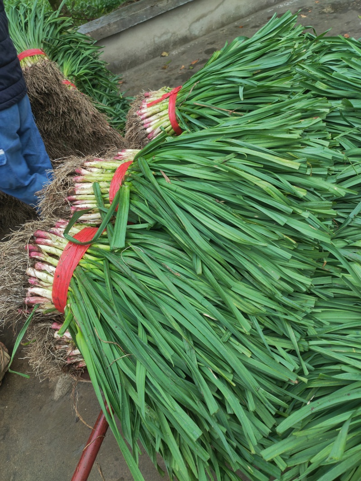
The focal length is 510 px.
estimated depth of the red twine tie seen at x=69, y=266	88.2 centimetres
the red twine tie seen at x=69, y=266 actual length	14.7 centimetres
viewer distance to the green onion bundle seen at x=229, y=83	109.8 centimetres
